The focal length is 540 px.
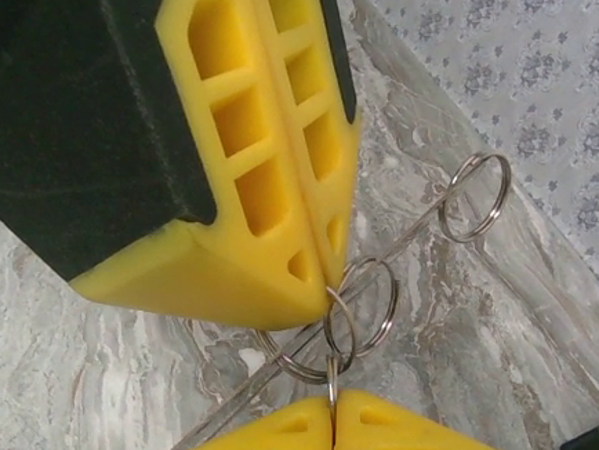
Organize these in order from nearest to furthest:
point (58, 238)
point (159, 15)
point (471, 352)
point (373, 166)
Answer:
1. point (159, 15)
2. point (58, 238)
3. point (471, 352)
4. point (373, 166)

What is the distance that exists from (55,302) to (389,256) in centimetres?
26.5

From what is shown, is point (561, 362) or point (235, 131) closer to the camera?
point (235, 131)

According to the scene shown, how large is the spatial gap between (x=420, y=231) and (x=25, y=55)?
480mm

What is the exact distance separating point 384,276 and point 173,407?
0.21m

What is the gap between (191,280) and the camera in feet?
0.26

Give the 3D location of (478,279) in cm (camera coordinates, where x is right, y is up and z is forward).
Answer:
(17.4, -5.3, 51.7)

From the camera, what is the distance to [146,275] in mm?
79

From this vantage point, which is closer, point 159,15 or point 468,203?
point 159,15

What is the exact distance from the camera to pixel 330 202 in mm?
96

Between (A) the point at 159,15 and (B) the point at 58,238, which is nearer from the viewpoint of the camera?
(A) the point at 159,15

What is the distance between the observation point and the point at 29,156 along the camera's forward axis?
0.08 meters

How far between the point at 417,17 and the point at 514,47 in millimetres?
174

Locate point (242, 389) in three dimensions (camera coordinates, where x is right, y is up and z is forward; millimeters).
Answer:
(-37, -108, 358)

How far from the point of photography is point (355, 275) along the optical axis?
1.508 feet

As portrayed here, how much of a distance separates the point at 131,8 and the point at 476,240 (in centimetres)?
53.4

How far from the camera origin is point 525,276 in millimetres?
543

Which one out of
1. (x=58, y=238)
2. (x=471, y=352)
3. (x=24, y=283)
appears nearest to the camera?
(x=58, y=238)

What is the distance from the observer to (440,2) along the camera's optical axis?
73.9 centimetres

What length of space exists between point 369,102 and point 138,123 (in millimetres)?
599

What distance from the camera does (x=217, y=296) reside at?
85mm

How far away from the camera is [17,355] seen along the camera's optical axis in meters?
0.33

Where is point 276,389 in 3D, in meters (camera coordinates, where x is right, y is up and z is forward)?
(-0.015, -0.113, 0.373)
